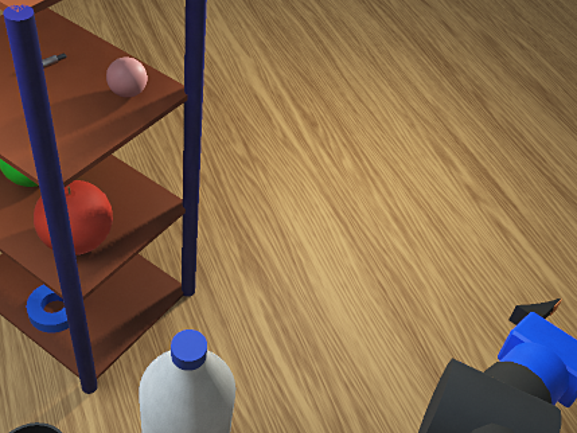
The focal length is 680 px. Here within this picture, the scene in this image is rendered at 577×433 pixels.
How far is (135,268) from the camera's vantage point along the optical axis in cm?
98.3

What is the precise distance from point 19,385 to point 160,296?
212 mm

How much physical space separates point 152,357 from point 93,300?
0.12 m

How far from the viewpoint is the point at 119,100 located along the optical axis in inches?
26.83

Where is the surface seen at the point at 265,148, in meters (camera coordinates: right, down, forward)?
(-0.040, -0.119, 1.191)

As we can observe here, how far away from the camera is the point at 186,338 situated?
57.4cm

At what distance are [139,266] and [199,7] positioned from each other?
47.0cm

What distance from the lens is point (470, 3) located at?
160.8cm

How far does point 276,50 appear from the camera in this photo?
4.554 ft

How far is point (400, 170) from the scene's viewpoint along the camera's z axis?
119.7cm

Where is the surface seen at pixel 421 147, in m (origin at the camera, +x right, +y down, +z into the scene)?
(0.244, -0.127, 1.245)

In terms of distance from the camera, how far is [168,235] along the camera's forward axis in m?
1.04

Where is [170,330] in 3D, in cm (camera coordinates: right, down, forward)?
(-16.1, 15.5, 93.2)

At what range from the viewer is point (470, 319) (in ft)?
3.30

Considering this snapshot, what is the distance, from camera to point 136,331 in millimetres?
916
